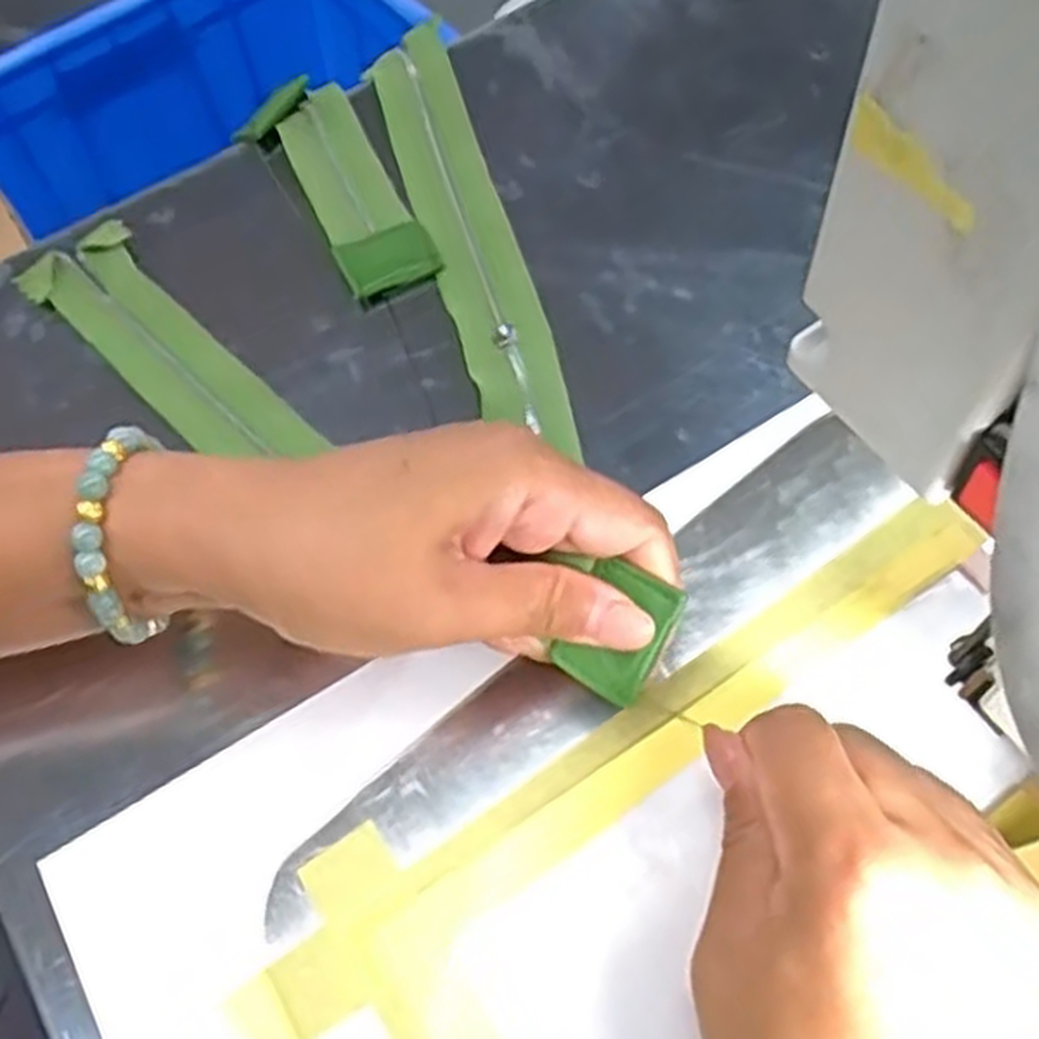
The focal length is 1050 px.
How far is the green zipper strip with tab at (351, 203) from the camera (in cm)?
41.5
